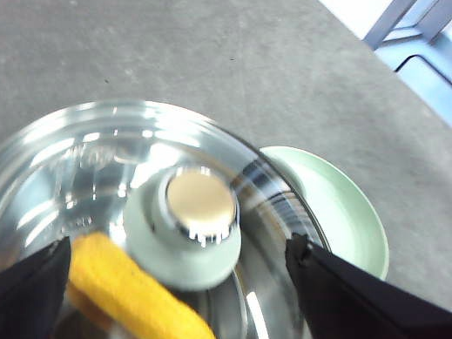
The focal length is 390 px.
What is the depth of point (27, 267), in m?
0.10
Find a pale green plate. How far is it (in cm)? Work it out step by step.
Pixel: (350, 223)
Opposite edges: (295, 148), (385, 276)
Size in pixels = sqrt((385 - 295)^2 + (276 - 148)^2) = 156 px
Physical size: about 19.2 cm
Distance from the camera = focal length * physical size / size in pixels = 390 * 19.2 / 156 = 48.0 cm
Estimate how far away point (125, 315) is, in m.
0.26
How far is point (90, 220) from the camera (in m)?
0.29
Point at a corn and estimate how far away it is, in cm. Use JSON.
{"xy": [165, 323], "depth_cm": 25.9}
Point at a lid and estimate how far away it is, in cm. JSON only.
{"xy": [65, 176], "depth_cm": 28.1}
